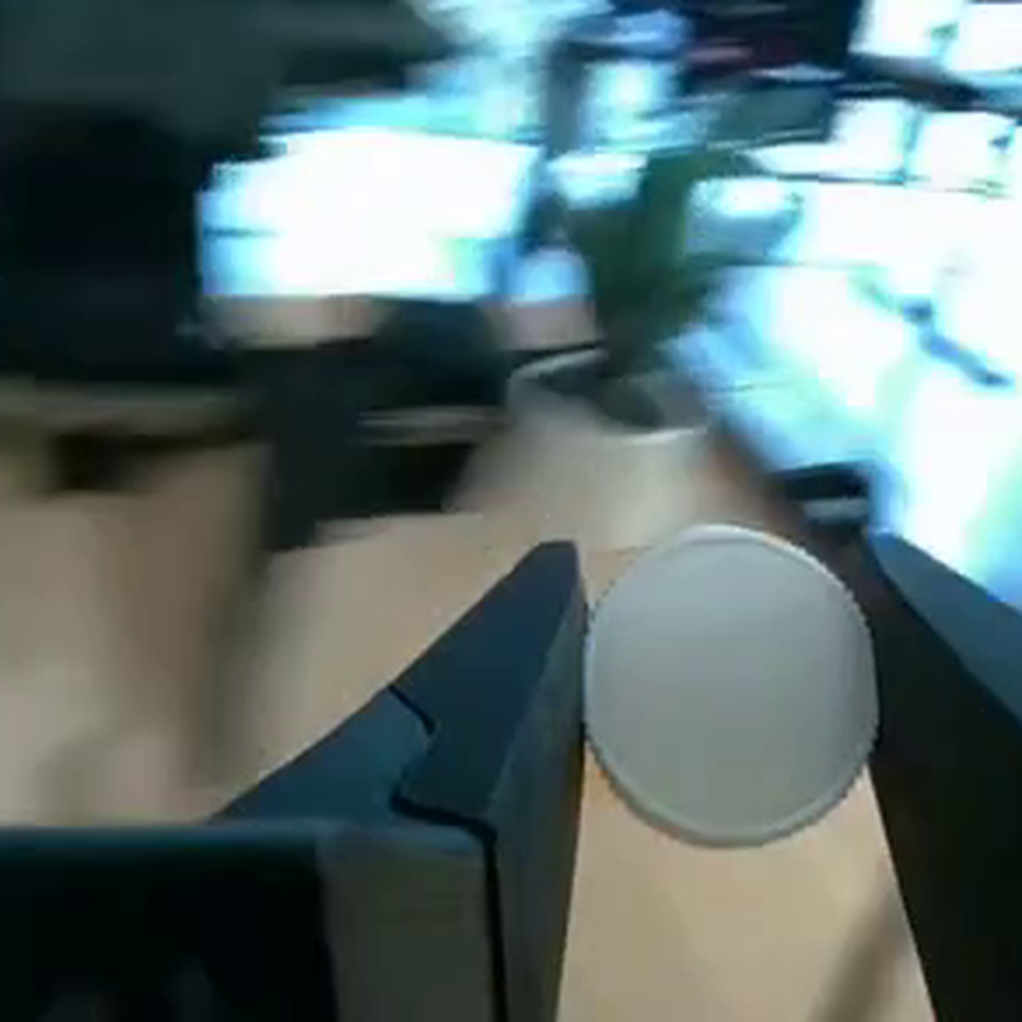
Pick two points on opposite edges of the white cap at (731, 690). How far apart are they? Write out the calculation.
Actual size ≈ 2.6 cm
Edge pixels: (731, 526), (731, 848)
Size in pixels = 848 − 526 = 322 px
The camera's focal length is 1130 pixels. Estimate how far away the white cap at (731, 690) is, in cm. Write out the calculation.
Distance = focal length × actual size ÷ size in pixels = 1130 × 2.6 ÷ 322 = 9.1 cm
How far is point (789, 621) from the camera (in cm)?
9.6
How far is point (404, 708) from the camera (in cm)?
7.1
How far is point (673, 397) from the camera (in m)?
0.65
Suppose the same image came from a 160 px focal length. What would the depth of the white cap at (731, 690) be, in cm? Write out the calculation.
Distance = focal length × actual size ÷ size in pixels = 160 × 2.6 ÷ 322 = 1.3 cm
